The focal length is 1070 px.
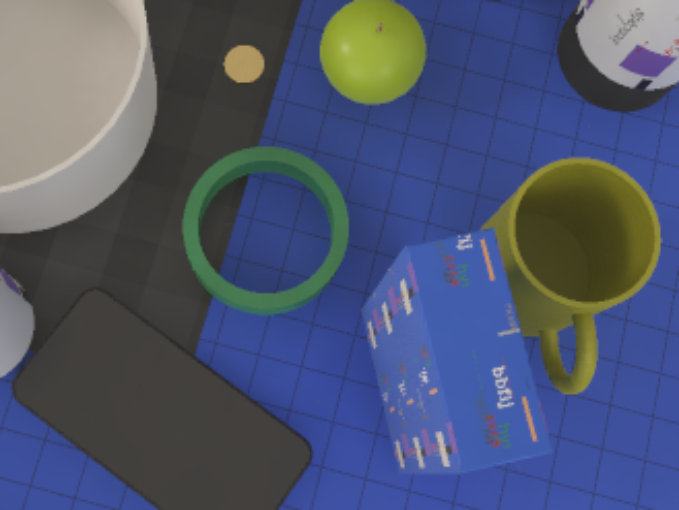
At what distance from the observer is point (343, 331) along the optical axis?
0.609 meters

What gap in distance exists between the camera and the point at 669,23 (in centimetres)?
53.0

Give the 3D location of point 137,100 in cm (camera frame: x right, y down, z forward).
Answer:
(-10.5, -8.0, 54.6)

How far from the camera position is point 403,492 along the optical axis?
0.595 meters

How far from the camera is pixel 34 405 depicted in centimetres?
57.9

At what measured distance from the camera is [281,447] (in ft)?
1.920

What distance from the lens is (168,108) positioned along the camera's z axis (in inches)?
24.65

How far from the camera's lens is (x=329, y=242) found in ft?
2.030

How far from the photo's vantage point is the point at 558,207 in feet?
1.985

